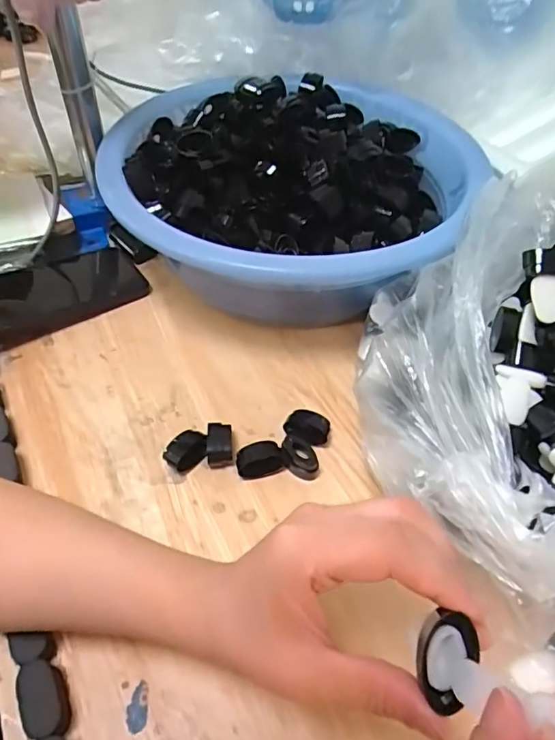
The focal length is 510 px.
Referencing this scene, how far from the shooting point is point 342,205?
487 millimetres

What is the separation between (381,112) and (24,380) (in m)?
0.492

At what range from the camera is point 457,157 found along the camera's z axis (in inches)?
19.78

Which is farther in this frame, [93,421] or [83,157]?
[83,157]

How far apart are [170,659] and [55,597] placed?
0.263 ft

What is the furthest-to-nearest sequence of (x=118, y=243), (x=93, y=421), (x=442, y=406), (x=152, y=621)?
(x=118, y=243) > (x=93, y=421) > (x=442, y=406) > (x=152, y=621)

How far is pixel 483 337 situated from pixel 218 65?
499mm

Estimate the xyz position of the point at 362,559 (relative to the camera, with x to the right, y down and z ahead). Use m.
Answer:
(0.031, 0.070, 0.190)

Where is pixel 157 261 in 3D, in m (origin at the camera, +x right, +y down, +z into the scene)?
(-0.127, -0.116, 0.547)

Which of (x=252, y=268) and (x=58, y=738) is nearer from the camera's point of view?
(x=58, y=738)

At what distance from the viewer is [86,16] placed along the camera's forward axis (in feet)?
3.632

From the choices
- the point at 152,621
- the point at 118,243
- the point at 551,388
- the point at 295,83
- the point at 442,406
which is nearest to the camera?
the point at 152,621

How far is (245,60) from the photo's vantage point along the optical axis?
1.992 feet

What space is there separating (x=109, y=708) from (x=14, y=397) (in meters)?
0.245

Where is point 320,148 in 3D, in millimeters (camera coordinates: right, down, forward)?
(43, -221, 511)

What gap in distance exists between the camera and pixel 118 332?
0.465 meters

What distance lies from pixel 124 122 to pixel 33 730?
502mm

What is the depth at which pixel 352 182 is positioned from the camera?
0.495 m

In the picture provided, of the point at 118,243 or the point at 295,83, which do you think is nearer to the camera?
the point at 118,243

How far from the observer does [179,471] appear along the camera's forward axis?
1.211ft

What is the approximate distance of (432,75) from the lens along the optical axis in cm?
57.0

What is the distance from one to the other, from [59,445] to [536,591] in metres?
0.320

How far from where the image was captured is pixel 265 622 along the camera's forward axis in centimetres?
20.6
